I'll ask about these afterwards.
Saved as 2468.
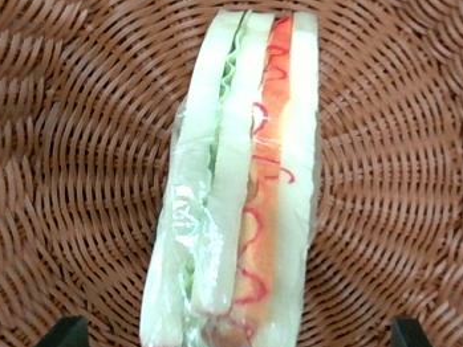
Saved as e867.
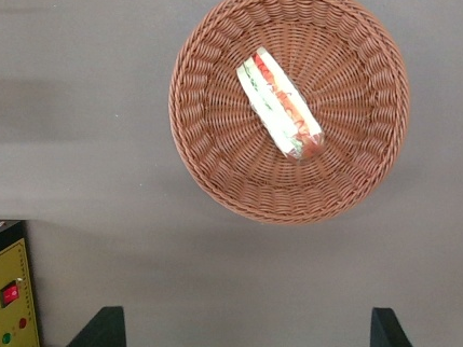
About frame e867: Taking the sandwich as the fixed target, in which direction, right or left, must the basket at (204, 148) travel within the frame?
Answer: Right.
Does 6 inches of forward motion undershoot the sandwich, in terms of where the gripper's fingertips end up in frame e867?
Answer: Yes.
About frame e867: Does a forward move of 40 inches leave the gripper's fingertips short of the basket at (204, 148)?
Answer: No.
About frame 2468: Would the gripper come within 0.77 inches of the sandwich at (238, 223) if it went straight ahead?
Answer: No.
